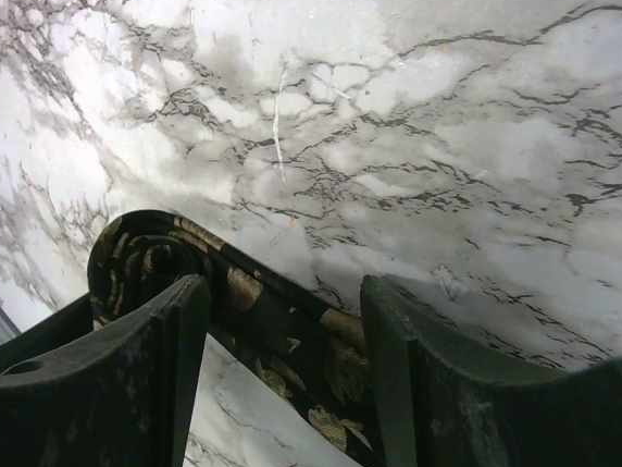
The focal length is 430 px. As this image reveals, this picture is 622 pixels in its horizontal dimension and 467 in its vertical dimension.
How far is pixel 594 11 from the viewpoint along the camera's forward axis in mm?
96

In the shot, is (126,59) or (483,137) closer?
(483,137)

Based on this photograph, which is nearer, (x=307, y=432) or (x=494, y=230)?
(x=494, y=230)

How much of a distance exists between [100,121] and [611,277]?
10.02 inches

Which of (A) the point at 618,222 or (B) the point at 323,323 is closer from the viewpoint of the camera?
(A) the point at 618,222

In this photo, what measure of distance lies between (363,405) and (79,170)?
0.237 metres

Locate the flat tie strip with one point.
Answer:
(307, 370)

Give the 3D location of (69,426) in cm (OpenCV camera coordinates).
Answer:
(-3.5, 2.8, 6.0)

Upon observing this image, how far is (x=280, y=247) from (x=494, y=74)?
101 mm

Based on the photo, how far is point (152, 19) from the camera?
19.3 centimetres

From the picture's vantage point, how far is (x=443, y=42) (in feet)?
0.385

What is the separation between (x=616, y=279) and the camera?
106 millimetres

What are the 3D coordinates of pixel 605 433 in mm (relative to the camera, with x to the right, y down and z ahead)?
(24, 16, 35)

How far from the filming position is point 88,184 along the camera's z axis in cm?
27.5

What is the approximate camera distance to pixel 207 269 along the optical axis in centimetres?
19.4

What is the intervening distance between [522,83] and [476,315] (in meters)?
0.067

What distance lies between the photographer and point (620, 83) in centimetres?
9.6

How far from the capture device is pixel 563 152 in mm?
106

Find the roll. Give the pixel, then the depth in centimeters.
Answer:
(138, 255), 19.7 centimeters
